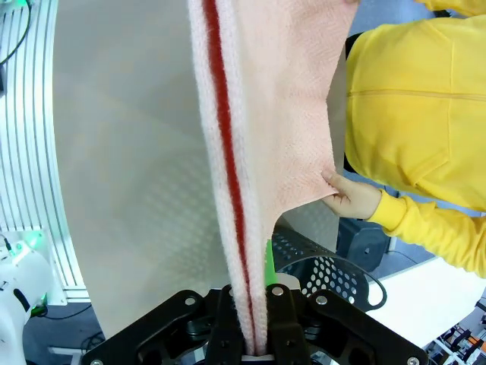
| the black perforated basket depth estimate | 58 centimetres |
